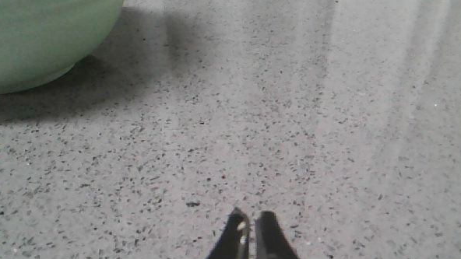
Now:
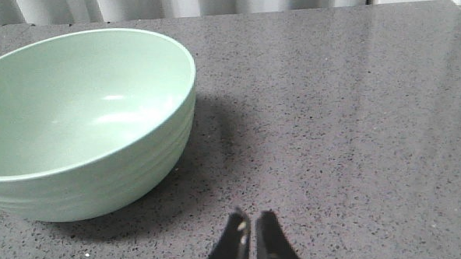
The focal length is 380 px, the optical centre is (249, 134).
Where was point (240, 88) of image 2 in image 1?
[193, 6]
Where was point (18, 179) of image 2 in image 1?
out of view
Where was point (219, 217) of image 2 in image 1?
[153, 106]
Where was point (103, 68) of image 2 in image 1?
out of view
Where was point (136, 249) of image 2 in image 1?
[37, 131]
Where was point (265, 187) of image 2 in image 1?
[214, 83]
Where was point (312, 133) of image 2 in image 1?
[272, 43]
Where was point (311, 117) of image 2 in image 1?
[271, 31]
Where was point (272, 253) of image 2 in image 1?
on the gripper
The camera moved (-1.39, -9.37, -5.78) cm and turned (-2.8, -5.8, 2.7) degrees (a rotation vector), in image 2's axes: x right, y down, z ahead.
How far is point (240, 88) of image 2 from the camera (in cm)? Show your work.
Same point in image 1: (193, 6)
Lens distortion: small
With the camera's turn undone = (193, 6) rotated by (2.8, 5.8, -2.7) degrees = (225, -12)
Disparity in y = -12 − 88 = -100 px
Pixels from centre = -12 − 134 = -146 px
Depth = (focal length × move down − pixels from centre × move ahead) / disparity = (380 × (-9.37) − (-146) × (-5.78)) / (-100) = (-3560.6 − 843.88) / (-100) = -4404.48 / (-100) = 44.0 cm
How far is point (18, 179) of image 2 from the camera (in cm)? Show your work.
Same point in image 1: out of view, so can't triangulate
Depth ≈ 21.8 cm
